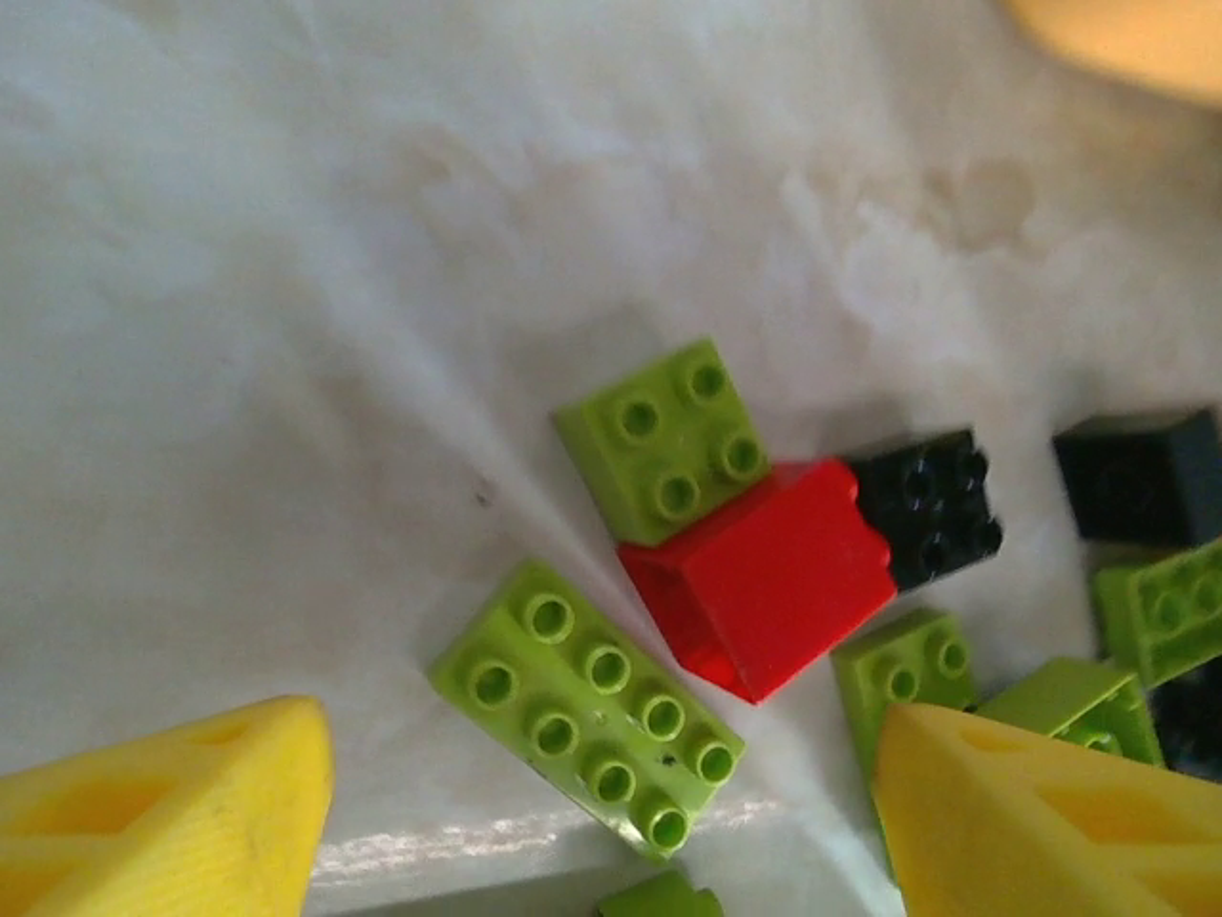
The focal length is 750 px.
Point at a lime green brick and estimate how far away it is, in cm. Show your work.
Location: (545, 673)
Edges: (541, 773), (645, 653)
Size in the image = √((645 - 541)² + (773 - 653)²) = 159 px
Physical size ≈ 3.1 cm
Distance from the camera = focal length × physical size / size in the image = 750 × 3.1 / 159 = 14.6 cm
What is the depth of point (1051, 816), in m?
0.064
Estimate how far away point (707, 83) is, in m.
0.173
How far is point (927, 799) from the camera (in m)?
0.081
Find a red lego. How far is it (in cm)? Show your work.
Location: (778, 574)
Edges: (666, 636), (872, 531)
Size in the image = √((872 - 666)² + (636 - 531)²) = 231 px
Physical size ≈ 4.7 cm
Distance from the camera = focal length × physical size / size in the image = 750 × 4.7 / 231 = 15.3 cm
